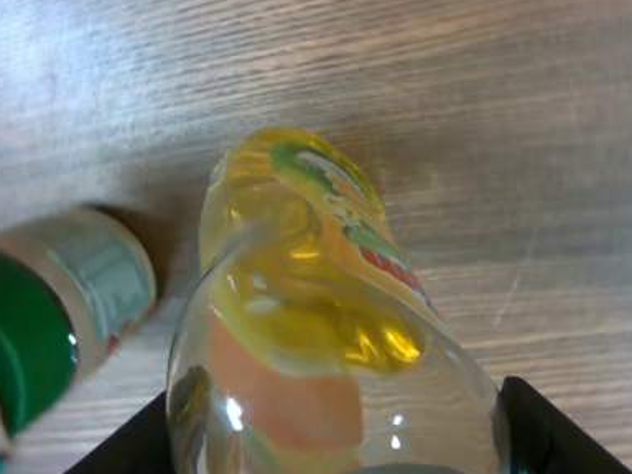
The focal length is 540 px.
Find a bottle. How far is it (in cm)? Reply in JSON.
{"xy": [60, 272], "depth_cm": 18.3}
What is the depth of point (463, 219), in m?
0.211
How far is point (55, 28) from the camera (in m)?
0.216
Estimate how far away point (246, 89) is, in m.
0.211
